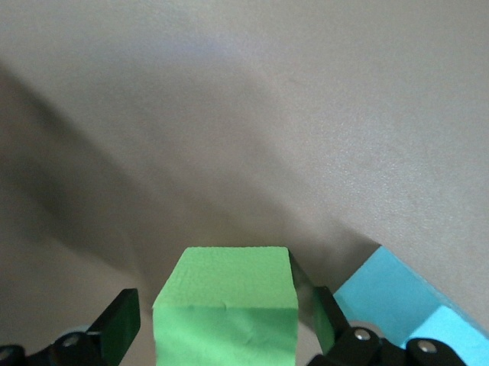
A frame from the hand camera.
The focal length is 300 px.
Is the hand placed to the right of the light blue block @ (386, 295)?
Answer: nope
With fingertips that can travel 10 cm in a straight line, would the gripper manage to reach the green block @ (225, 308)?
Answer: yep
